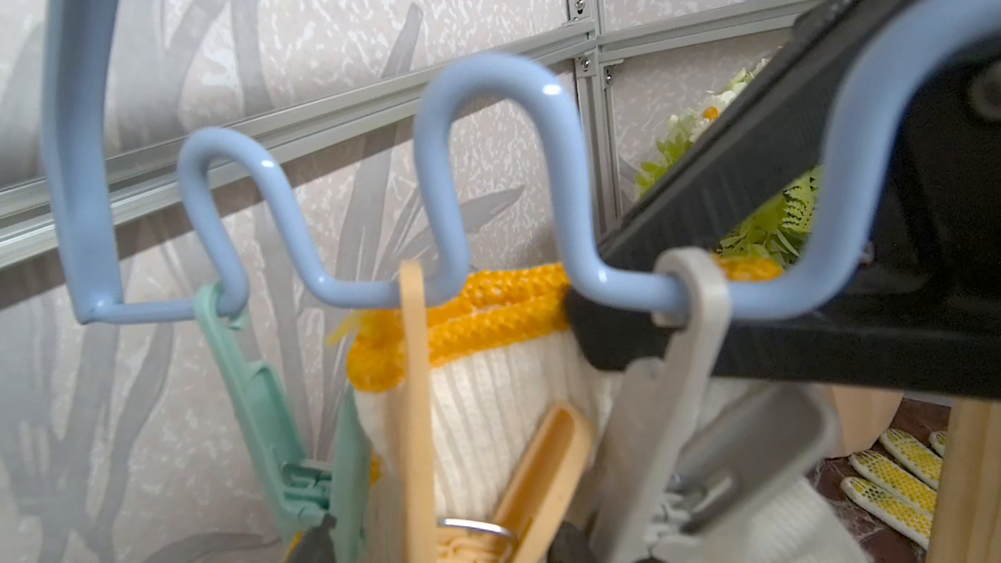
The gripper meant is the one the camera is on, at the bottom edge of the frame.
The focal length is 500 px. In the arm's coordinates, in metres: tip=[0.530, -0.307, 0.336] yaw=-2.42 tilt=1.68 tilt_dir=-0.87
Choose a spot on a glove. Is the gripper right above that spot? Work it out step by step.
Glove: pixel (500, 410)
Where the gripper would land: (440, 548)
Gap right in the picture ≈ 0.017 m
Gap up in the picture ≈ 0.007 m
Picture right, in the arm's axes = (cos(yaw), sin(yaw)) = (cos(-2.42), sin(-2.42)) = (-0.751, -0.661)
Picture up, in the arm's axes = (-sin(yaw), cos(yaw)) = (0.661, -0.751)
Move = gap right · picture right + gap up · picture up = 0.017 · (-0.751, -0.661) + 0.007 · (0.661, -0.751) = (-0.008, -0.016) m
New position = tip + move = (0.530, -0.307) + (-0.008, -0.016) = (0.522, -0.323) m
Distance to move = √((-0.008)² + (-0.016)²) = 0.018 m
Lined up (within 0.02 m)? 0.018 < 0.02, so yes
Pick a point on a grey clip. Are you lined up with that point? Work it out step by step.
Grey clip: pixel (685, 379)
Where the gripper would land: (440, 548)
Gap right in the picture ≈ 0.047 m
Gap up in the picture ≈ -0.004 m
Picture right, in the arm's axes = (cos(yaw), sin(yaw)) = (cos(-2.42), sin(-2.42)) = (-0.751, -0.661)
Picture up, in the arm's axes = (-sin(yaw), cos(yaw)) = (0.661, -0.751)
Move = gap right · picture right + gap up · picture up = 0.047 · (-0.751, -0.661) + (-0.004) · (0.661, -0.751) = (-0.038, -0.028) m
New position = tip + move = (0.530, -0.307) + (-0.038, -0.028) = (0.492, -0.335) m
Distance to move = √((-0.038)² + (-0.028)²) = 0.047 m
Lined up (within 0.02 m)? 0.047 ≥ 0.02, so no
